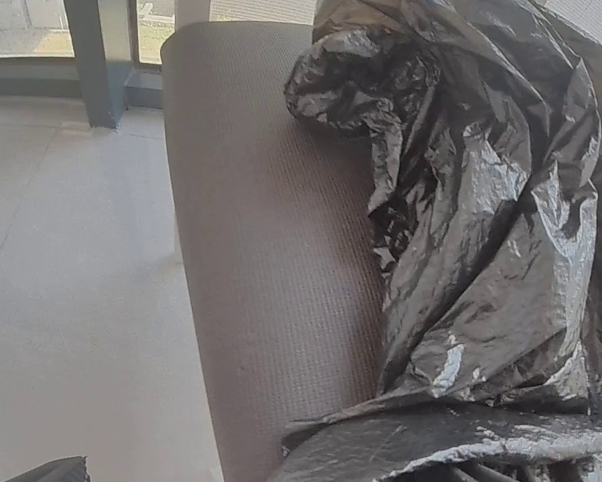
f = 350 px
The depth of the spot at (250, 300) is 12.3 cm.
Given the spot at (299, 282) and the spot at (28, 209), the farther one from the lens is the spot at (28, 209).
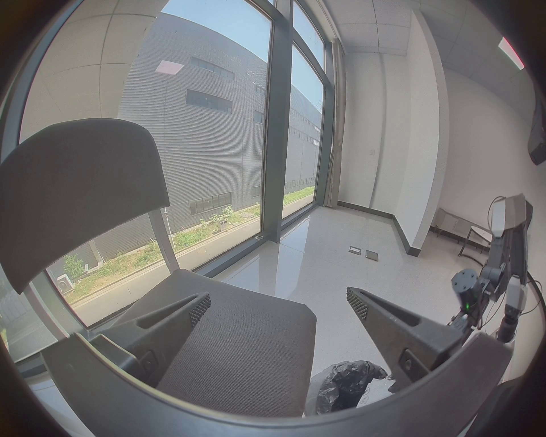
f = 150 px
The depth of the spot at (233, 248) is 110.3 cm.
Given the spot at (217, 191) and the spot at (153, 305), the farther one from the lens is the spot at (217, 191).
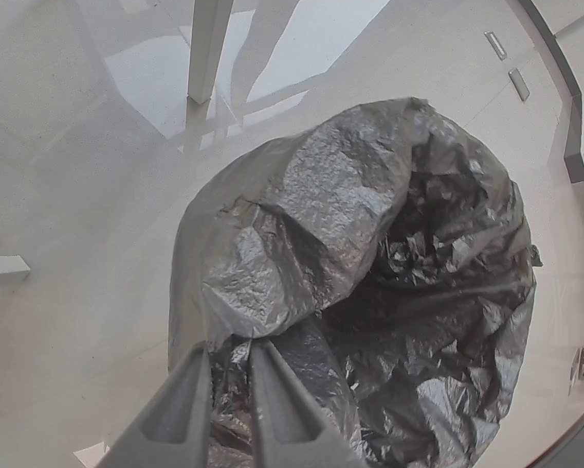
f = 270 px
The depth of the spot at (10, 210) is 21.3 cm.
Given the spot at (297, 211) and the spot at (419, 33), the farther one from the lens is the spot at (419, 33).
